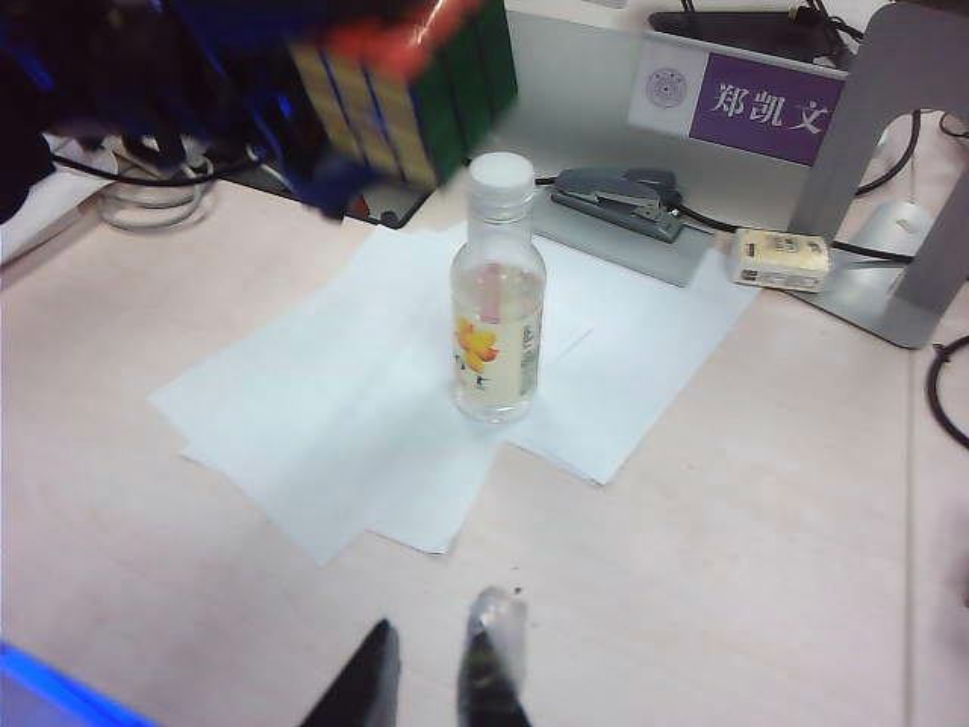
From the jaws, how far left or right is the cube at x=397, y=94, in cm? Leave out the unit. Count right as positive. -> -2.7
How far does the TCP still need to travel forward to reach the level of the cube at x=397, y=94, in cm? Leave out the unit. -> 18.3
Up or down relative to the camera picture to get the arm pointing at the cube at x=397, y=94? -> up
